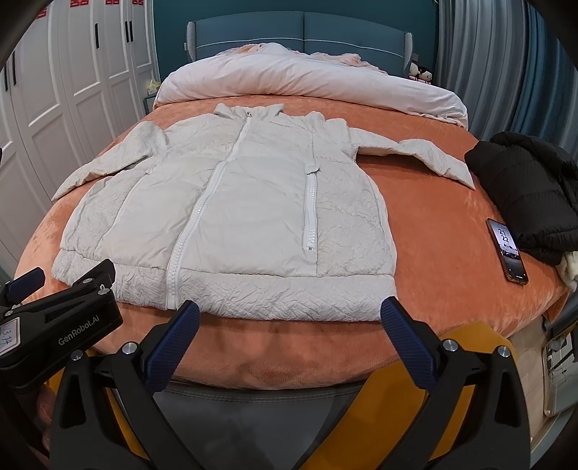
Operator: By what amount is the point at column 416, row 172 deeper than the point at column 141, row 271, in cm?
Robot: Roughly 32.2 centimetres.
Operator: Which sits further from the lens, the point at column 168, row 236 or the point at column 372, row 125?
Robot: The point at column 372, row 125 is the farther one.
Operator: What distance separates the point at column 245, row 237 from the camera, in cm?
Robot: 28.7 centimetres or so.
